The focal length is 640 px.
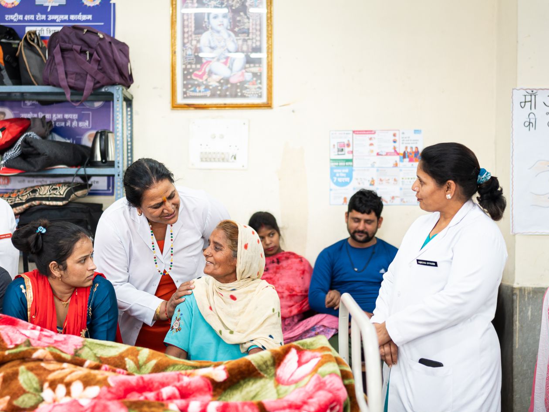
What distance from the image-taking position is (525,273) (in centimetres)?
381

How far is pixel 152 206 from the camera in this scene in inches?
111

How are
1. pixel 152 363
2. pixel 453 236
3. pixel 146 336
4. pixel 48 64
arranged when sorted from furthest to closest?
1. pixel 48 64
2. pixel 146 336
3. pixel 453 236
4. pixel 152 363

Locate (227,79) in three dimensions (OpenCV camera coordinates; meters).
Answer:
(-0.31, -0.82, 4.15)

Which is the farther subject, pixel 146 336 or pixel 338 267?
pixel 338 267

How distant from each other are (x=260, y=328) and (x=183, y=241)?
2.73ft

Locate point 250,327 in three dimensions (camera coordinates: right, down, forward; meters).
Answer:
(-0.09, 0.46, 2.41)

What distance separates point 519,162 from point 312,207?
1267 mm

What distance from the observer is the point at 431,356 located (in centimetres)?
238

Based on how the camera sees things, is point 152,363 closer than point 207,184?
Yes

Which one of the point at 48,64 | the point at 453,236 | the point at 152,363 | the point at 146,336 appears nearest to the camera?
the point at 152,363

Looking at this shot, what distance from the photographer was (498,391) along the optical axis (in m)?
2.42

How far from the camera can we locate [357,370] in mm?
1878

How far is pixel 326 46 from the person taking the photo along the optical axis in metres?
4.18

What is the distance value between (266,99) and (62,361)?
8.57 ft

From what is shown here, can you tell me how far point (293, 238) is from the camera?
4209mm

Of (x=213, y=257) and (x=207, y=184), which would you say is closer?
(x=213, y=257)

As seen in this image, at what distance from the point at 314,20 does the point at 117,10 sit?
4.20 feet

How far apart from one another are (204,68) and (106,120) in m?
0.73

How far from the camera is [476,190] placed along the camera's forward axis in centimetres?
250

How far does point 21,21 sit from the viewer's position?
13.5ft

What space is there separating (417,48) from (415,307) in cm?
235

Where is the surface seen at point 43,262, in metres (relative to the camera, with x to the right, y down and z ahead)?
(-0.92, 0.23, 2.48)
